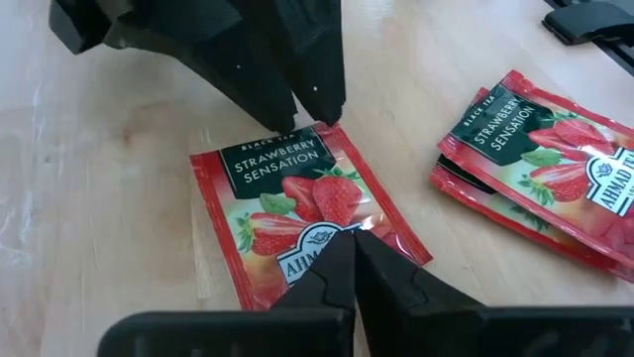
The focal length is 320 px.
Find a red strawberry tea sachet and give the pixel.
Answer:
(287, 198)

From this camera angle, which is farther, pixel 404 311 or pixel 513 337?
pixel 404 311

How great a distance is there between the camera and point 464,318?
3.9 cm

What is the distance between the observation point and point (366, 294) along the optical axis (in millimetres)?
85

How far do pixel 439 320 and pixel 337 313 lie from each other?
1.9 cm

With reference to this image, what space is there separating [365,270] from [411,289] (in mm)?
20

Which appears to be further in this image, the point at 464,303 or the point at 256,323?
the point at 464,303

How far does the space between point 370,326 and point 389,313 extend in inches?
0.73

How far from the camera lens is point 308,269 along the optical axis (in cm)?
7.6

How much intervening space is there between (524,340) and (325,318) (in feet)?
0.075

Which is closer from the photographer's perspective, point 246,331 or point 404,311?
point 246,331

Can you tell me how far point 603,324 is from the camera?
1.39 inches

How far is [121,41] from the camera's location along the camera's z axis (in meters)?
0.106

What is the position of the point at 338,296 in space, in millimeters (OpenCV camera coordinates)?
(4, 22, 63)

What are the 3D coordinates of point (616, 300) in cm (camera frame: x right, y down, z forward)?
(9.7, 3.9, 10.4)

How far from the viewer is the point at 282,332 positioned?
0.036m

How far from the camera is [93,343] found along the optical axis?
91mm

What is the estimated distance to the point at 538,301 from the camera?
4.09 inches
